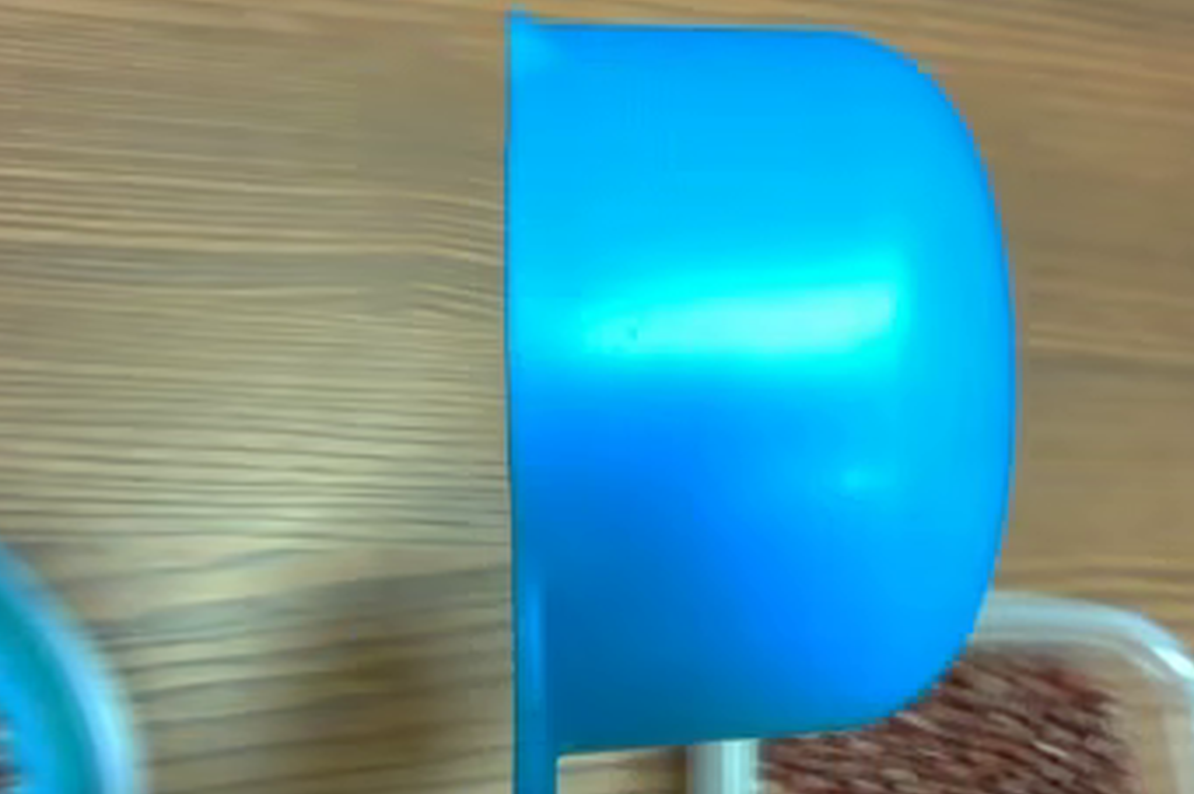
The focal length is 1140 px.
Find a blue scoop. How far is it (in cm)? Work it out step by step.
Location: (758, 281)
Endpoints: (512, 510), (1003, 510)
Apparent size = 1003 - 512 = 491 px
True size ≈ 4.1 cm
Distance = focal length × true size / apparent size = 1140 × 4.1 / 491 = 9.5 cm
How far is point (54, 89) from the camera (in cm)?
36.0
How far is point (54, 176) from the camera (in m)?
0.353
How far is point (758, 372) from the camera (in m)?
0.088
